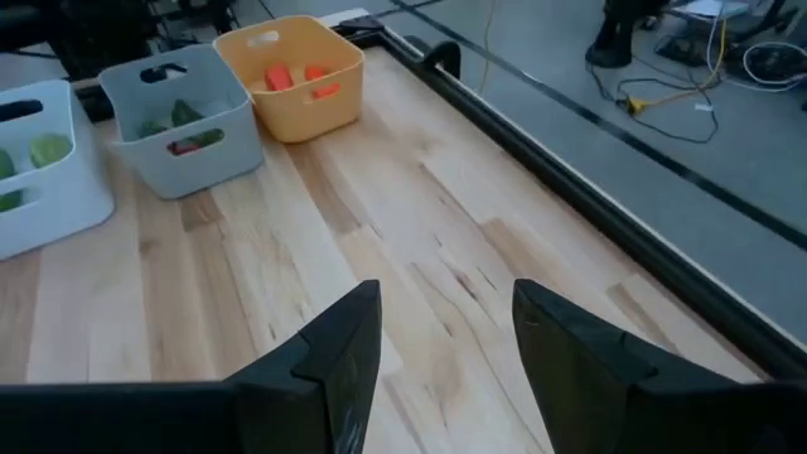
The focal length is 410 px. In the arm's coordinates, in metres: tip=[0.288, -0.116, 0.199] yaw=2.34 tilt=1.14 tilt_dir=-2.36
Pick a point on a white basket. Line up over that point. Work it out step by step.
White basket: at (68, 202)
Where the gripper would land: below the image
Gap right in the image ≈ -0.348 m
Gap up in the image ≈ 0.231 m
Image right, in the arm's axes = (cos(yaw), sin(yaw)) = (cos(2.34), sin(2.34)) = (-0.696, 0.718)
Image up, in the arm's axes = (-sin(yaw), cos(yaw)) = (-0.718, -0.696)
Move = gap right × image right + gap up × image up = -0.348 × (-0.696, 0.718) + 0.231 × (-0.718, -0.696) = (0.076, -0.411) m
Target = tip + move = (0.288, -0.116) + (0.076, -0.411) = (0.364, -0.527) m
Length of the move = √(0.076² + (-0.411)²) = 0.418 m
Already lined up (within 0.02 m)? 0.418 ≥ 0.02, so no
